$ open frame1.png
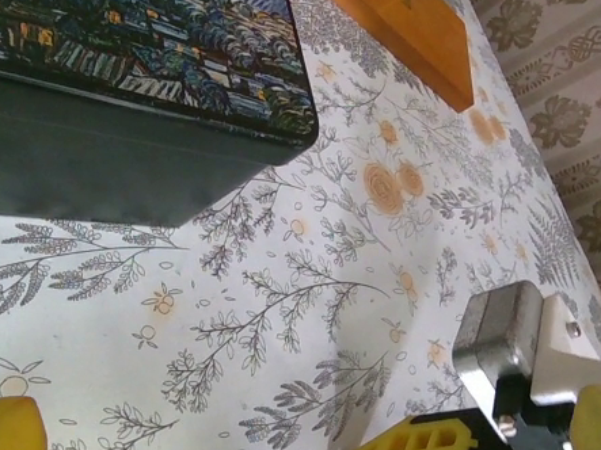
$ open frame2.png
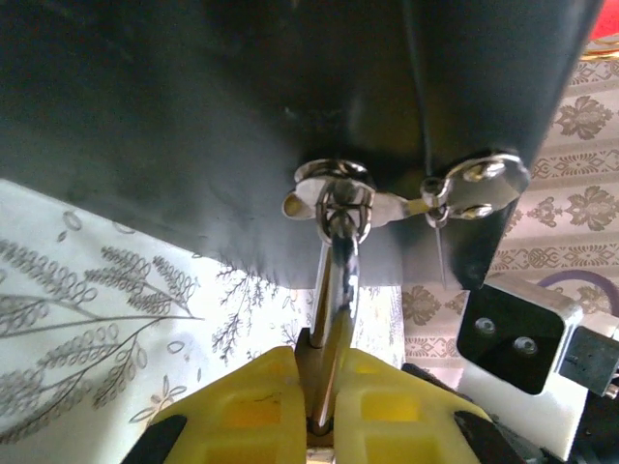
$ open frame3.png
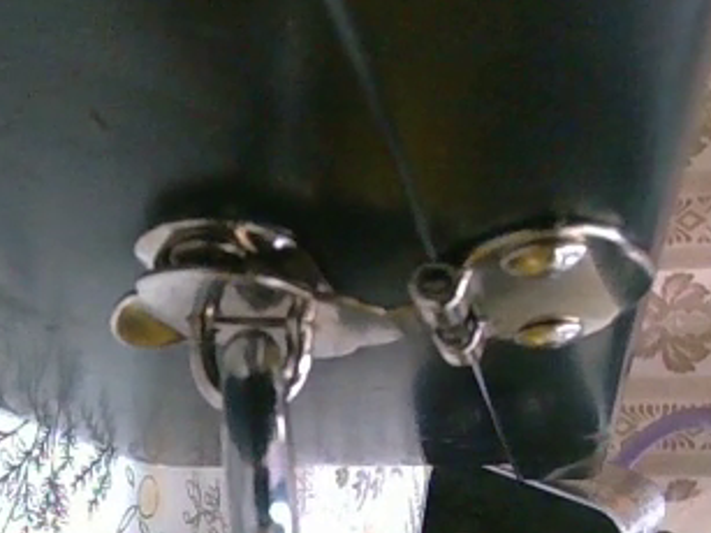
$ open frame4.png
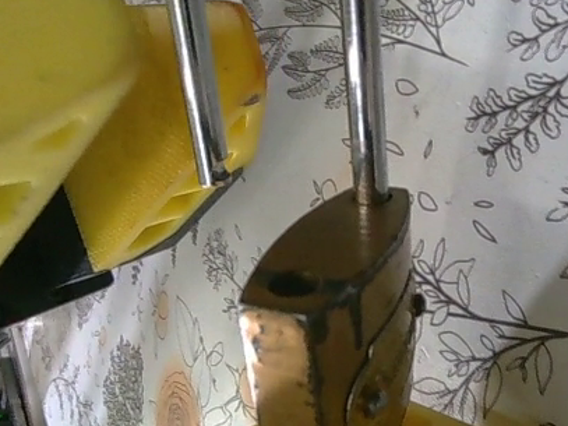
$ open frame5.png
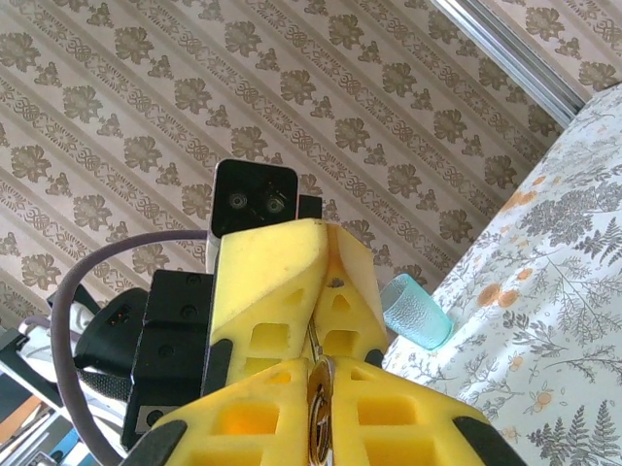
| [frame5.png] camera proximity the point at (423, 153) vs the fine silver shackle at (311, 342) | The fine silver shackle at (311, 342) |
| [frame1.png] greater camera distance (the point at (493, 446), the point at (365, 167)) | The point at (365, 167) |
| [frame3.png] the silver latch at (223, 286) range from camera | 7 centimeters |
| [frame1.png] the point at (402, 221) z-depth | 36 centimeters |
